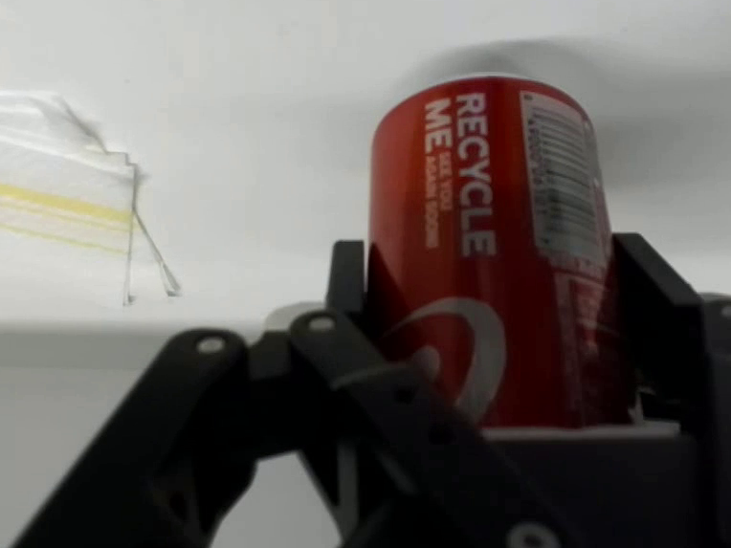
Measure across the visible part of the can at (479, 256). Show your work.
True size ≈ 5.2 cm
Endpoints: (368, 269), (611, 242)
Apparent size = √((611 − 368)² + (269 − 242)²) = 244 px
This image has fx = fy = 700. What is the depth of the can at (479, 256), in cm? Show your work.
Distance = focal length × true size ÷ apparent size = 700 × 5.2 ÷ 244 = 14.9 cm
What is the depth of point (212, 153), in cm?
24.2
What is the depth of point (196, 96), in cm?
21.5
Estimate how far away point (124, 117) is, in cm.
22.8
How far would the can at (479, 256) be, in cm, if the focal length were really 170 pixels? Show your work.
Distance = focal length × true size ÷ apparent size = 170 × 5.2 ÷ 244 = 3.6 cm
